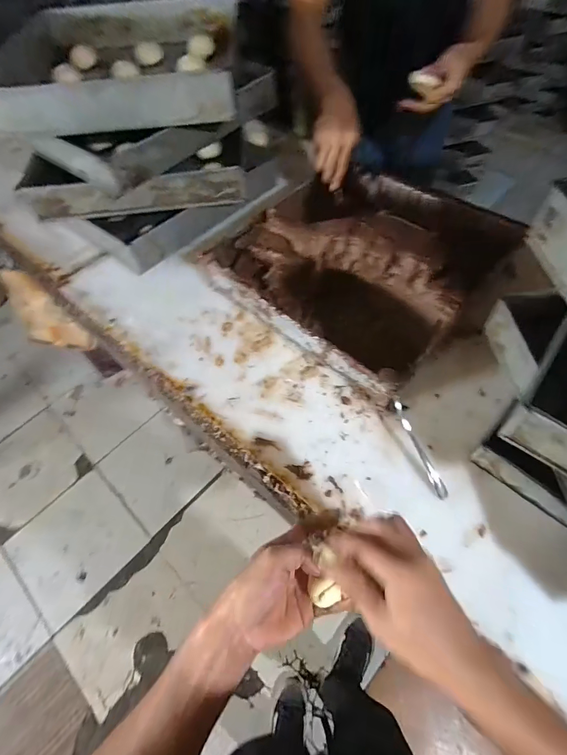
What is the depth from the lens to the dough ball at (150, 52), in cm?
77.8
